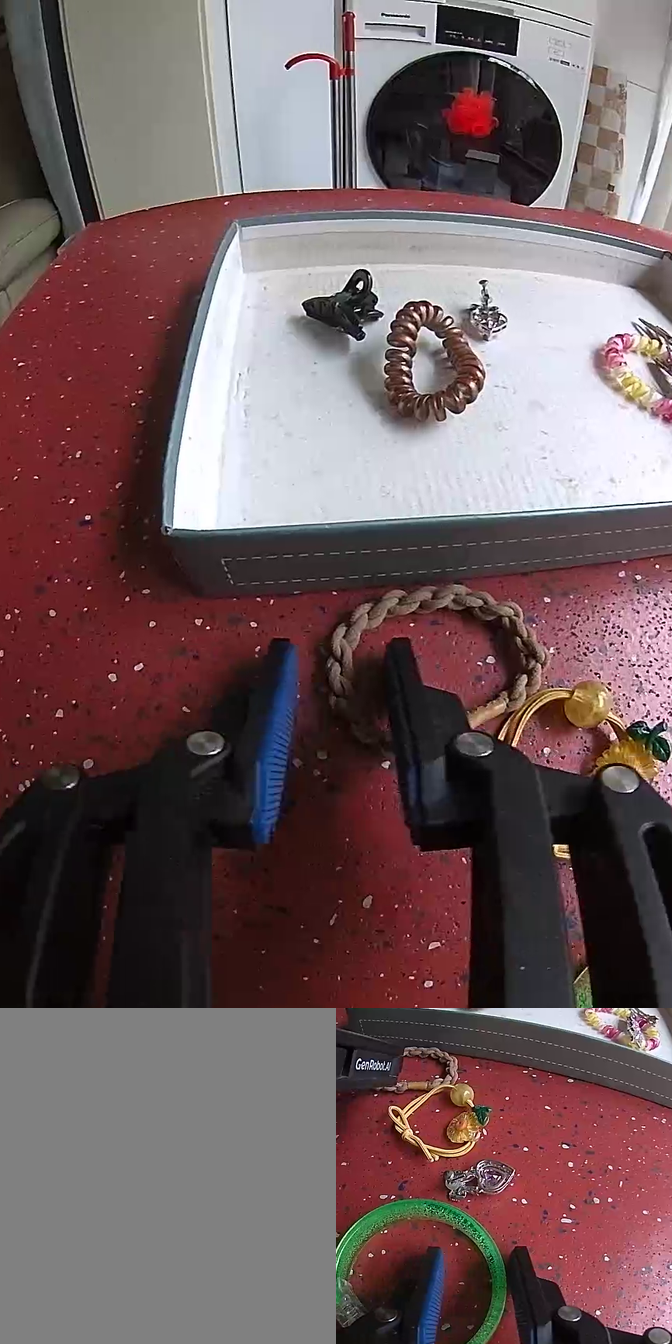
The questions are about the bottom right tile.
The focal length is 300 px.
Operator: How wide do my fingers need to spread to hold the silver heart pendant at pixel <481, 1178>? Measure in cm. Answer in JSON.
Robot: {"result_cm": 1.6}
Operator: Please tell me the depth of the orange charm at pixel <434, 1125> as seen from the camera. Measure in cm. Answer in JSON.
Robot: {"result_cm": 17.2}
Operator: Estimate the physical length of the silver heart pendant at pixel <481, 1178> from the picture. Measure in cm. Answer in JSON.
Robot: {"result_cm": 3.4}
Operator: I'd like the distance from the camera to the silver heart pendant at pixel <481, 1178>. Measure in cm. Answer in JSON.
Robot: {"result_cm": 14.7}
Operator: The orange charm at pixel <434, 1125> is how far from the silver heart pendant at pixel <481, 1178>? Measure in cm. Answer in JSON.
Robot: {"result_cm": 4.8}
